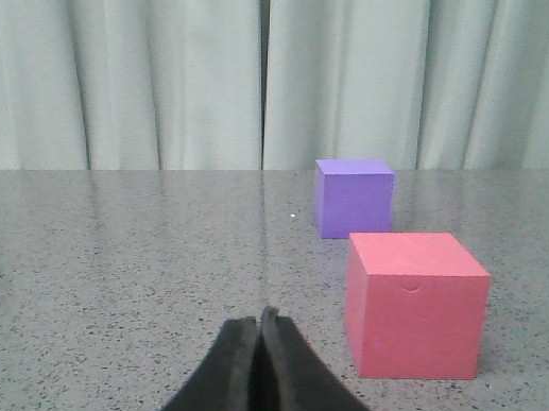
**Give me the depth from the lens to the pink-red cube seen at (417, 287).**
252 mm

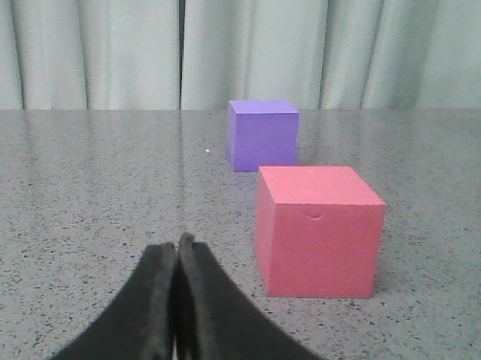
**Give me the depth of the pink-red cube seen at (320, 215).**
252 mm

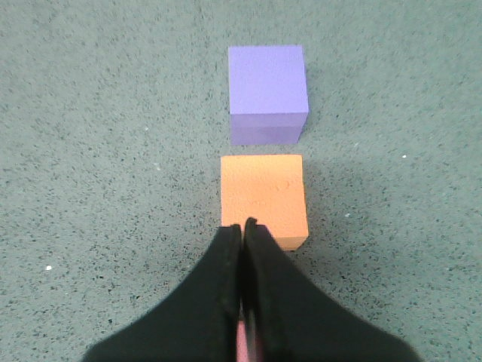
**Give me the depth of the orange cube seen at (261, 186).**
259 mm

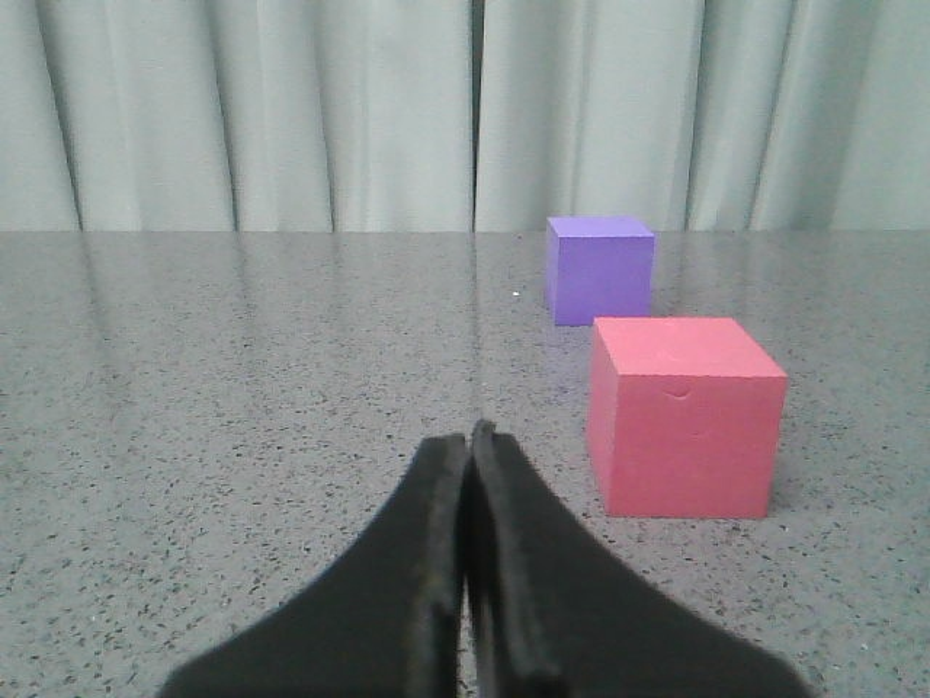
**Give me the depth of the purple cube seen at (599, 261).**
449 mm

